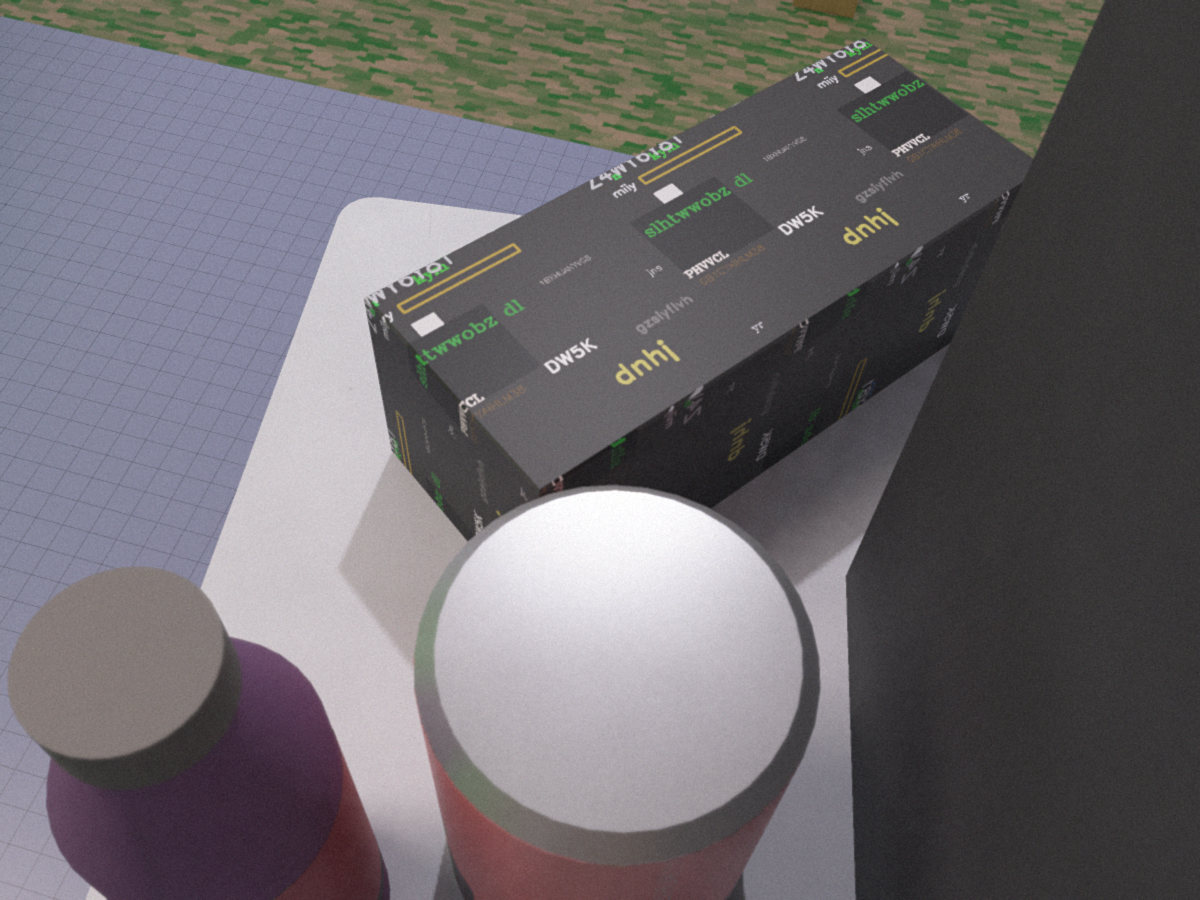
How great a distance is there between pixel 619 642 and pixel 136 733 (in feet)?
0.273

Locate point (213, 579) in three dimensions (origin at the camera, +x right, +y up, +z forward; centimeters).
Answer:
(-11.1, -3.7, 33.7)

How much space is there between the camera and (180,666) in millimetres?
169

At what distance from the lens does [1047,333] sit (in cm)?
19.9

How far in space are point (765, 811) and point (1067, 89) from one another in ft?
0.440

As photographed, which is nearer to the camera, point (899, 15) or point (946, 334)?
point (946, 334)

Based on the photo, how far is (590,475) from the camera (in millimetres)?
285

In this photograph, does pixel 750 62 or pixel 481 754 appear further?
pixel 750 62

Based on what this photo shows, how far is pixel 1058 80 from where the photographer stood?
5.264 ft

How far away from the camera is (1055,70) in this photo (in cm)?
161.7

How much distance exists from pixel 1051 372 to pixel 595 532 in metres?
0.086

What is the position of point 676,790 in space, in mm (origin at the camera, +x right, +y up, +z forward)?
(13, -57, 196)

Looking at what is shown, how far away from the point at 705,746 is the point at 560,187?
0.914 ft

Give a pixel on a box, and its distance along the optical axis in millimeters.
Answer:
(698,297), 310 millimeters

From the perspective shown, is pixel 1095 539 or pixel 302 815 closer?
pixel 1095 539

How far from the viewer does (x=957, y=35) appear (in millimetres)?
1652

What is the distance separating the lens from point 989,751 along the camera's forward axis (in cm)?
20.6

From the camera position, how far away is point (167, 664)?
16.9 cm
